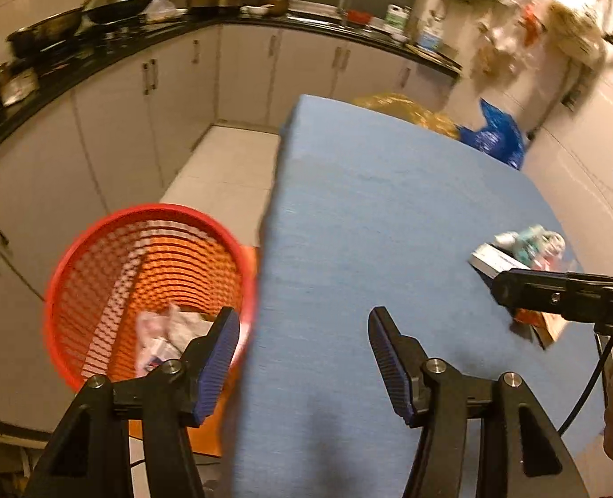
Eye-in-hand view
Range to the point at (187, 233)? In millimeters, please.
Approximately 264 mm.
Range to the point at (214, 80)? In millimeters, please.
Approximately 1331 mm.
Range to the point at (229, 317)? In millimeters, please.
Approximately 108 mm.
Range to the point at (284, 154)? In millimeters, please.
Approximately 360 mm.
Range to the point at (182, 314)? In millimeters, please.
Approximately 290 mm.
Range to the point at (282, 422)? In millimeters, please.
Approximately 162 mm.
